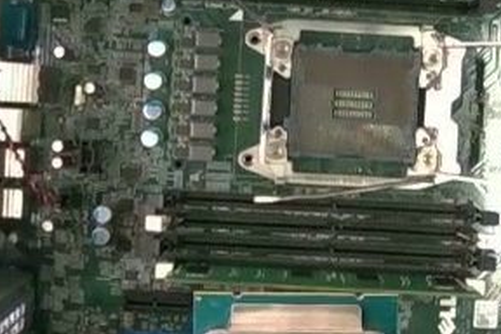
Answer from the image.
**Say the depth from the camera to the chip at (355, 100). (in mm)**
~319mm

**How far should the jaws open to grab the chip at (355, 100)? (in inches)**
~2.3in

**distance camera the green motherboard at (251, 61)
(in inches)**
~12.6in

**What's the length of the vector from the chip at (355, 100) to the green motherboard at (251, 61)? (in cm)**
~5.1cm

